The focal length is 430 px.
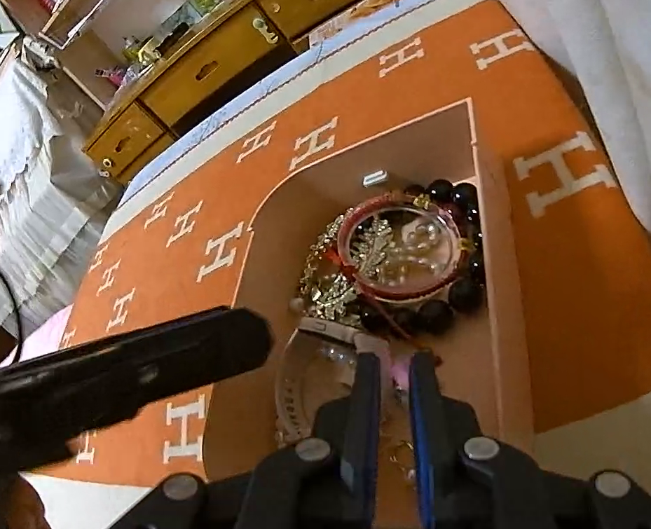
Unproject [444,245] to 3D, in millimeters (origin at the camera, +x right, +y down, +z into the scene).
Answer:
(58, -9, 203)

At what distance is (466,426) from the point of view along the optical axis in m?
0.086

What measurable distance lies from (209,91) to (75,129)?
0.670m

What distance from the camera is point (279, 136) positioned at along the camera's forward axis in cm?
40.9

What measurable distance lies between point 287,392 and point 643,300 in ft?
0.546

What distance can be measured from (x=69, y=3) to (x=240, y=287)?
5.411 ft

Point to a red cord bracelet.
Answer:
(391, 255)

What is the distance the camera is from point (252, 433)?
7.42 inches

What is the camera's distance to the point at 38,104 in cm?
128.9

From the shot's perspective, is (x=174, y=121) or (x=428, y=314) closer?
(x=428, y=314)

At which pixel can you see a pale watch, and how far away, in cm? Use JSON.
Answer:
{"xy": [296, 388], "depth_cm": 20.7}

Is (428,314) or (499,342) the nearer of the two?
(499,342)

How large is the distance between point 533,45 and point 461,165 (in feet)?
0.473

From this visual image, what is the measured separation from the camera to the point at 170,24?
1477 millimetres

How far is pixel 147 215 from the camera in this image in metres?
0.543

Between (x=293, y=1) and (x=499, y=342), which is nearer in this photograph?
(x=499, y=342)

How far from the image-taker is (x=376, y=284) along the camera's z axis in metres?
0.185

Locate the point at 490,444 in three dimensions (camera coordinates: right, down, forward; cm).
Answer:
(3.2, 3.7, 7.7)

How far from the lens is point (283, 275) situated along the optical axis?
23.9 cm
